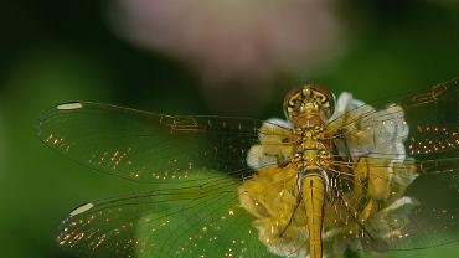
- What is the depth value of the flower head at 356,181? (in millimeters) Tell me briefly.
- 214 millimeters from the camera.
- What is the depth value of the dragonfly at 310,175? (in millimeters) Tell me briefly.
- 219 millimeters from the camera.
- What is the depth value of the point at 277,215? (in millimeters) Tell me briefly.
- 215 millimeters from the camera.
- What is the depth value of the point at 335,173? (in millimeters) Tell me briefly.
- 219 millimeters from the camera.
- What is the depth value of the point at 161,215? (in millimeters) Tell me briefly.
- 228 millimeters from the camera.
- What is the depth value of the point at 287,240? (in millimeters) Tell me briefly.
- 213 millimeters from the camera.
